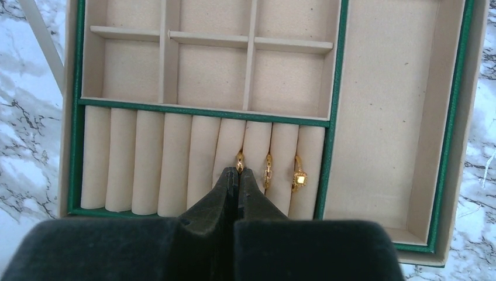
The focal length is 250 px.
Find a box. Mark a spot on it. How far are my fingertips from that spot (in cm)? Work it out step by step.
Where the fingertips would meet: at (240, 174), depth: about 14.9 cm
Box: at (331, 81), depth: about 13.8 cm
Forward = object depth - fingertip depth = 13.8 - 14.9 = -1.1 cm
Right of the fingertips: about 5.0 cm
Down from the fingertips: about -5.2 cm
Straight-line distance = sqrt(forward^2 + right^2 + down^2) = sqrt((-1.1)^2 + 5.0^2 + (-5.2)^2) = 7.3 cm
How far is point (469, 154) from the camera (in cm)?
19.6
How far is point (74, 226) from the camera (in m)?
0.033
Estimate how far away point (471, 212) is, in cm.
19.9
